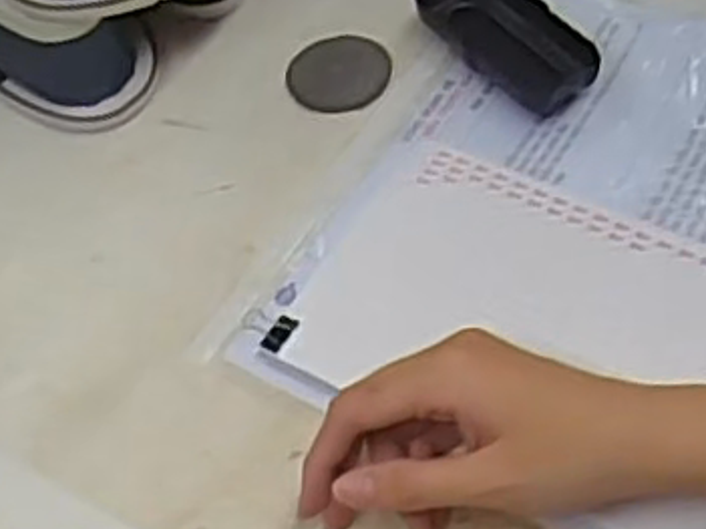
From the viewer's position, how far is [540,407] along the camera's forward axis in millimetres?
470

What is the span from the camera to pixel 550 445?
0.47 m

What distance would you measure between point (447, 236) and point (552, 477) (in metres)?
0.16

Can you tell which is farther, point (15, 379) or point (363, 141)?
point (363, 141)

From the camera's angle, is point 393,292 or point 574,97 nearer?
point 393,292

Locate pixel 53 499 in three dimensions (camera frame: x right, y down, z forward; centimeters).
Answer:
(-12.7, 9.9, 53.5)

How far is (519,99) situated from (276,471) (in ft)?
0.78

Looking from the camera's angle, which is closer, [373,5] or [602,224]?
[602,224]

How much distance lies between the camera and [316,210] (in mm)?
611

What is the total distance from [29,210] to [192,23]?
14.4cm

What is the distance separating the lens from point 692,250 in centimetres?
57.2

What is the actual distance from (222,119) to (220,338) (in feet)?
0.46

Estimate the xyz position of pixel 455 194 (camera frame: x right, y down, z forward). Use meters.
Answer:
(0.051, -0.035, 0.605)

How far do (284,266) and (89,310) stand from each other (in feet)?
0.31

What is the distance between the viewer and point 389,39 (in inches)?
26.66

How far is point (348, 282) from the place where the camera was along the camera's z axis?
1.894 feet

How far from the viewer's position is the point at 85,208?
0.63 m

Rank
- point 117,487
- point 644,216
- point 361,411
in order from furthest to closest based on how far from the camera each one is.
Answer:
point 644,216 → point 117,487 → point 361,411

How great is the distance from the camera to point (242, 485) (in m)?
0.53

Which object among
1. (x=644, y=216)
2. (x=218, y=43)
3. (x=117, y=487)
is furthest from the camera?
(x=218, y=43)

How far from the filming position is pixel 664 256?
0.57 m

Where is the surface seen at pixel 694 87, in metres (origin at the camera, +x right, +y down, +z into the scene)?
(0.177, -0.092, 0.615)

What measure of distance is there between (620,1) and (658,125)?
0.318ft
